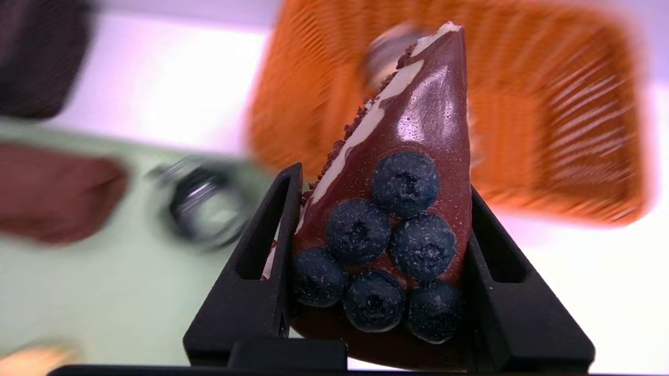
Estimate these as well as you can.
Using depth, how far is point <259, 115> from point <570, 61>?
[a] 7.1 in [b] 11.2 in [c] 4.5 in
b

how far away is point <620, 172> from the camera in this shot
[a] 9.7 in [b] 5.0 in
a

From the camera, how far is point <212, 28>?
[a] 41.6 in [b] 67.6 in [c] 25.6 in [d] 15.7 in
d

